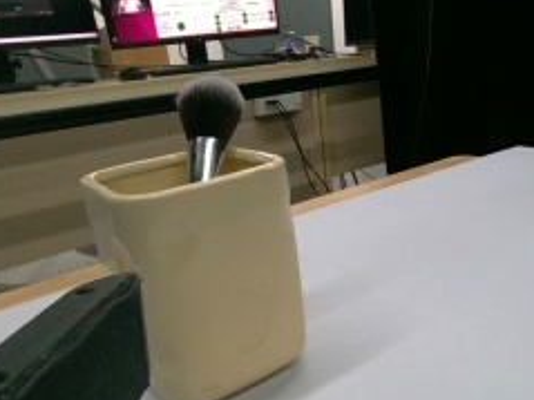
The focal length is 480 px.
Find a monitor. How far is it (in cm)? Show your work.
Location: (148, 18)
Opposite edges: (108, 29), (278, 29)
Apparent size = 278 - 108 = 170 px
Physical size ≈ 61.3 cm
Distance = focal length × physical size / apparent size = 480 × 61.3 / 170 = 173.1 cm
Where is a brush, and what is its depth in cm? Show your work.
Location: (211, 99)
Opposite edges: (205, 75), (220, 161)
Apparent size = √((220 - 205)² + (161 - 75)²) = 87 px
Physical size ≈ 4.6 cm
Distance = focal length × physical size / apparent size = 480 × 4.6 / 87 = 25.4 cm
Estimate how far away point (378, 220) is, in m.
0.470
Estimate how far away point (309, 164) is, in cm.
180.8
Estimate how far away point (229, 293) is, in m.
0.217
